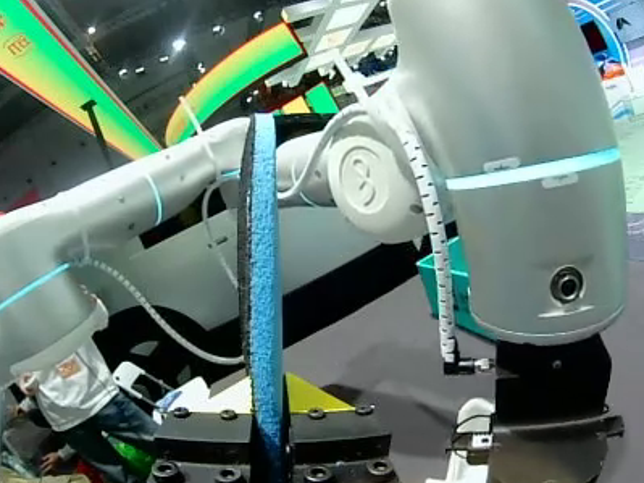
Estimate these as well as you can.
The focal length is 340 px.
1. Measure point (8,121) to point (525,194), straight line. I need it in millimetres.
7671 mm
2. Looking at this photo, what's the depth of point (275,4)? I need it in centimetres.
598.3 cm
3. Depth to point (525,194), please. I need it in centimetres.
11.5 cm
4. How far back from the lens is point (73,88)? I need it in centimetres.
447.8 cm
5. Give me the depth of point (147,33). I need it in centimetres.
494.8 cm
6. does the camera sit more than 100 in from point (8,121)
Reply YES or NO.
YES
